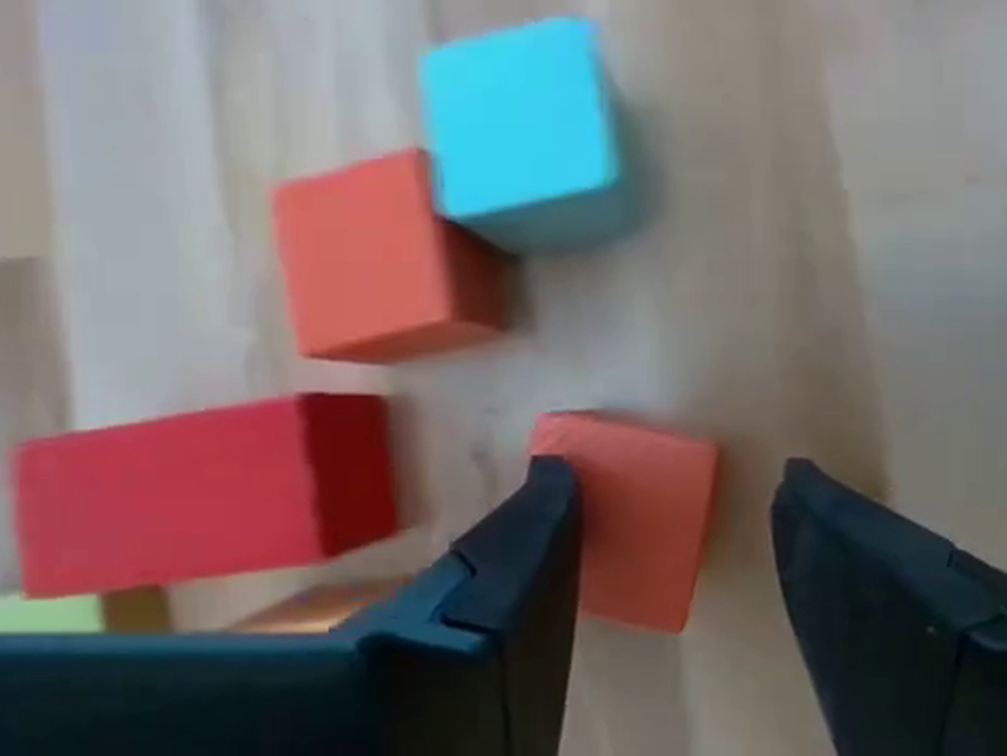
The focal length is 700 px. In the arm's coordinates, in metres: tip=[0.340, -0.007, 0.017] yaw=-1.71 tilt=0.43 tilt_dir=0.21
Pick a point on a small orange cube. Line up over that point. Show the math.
Small orange cube: pixel (634, 510)
Spot straight below the gripper: (673, 495)
Error right in the picture ≈ -0.005 m
Error up in the picture ≈ -0.002 m
Picture right, in the arm's axes = (cos(yaw), sin(yaw)) = (cos(-1.71), sin(-1.71)) = (-0.139, -0.990)
Picture up, in the arm's axes = (-sin(yaw), cos(yaw)) = (0.990, -0.139)
Move = error right × picture right + error up × picture up = -0.005 × (-0.139, -0.990) + (-0.002) × (0.990, -0.139) = (-0.001, 0.005) m
New position = tip + move = (0.340, -0.007) + (-0.001, 0.005) = (0.339, -0.002) m
Length of the move = √((-0.001)² + 0.005²) = 0.005 m
Lined up to begin with (within 0.02 m)? 0.005 < 0.02, so yes
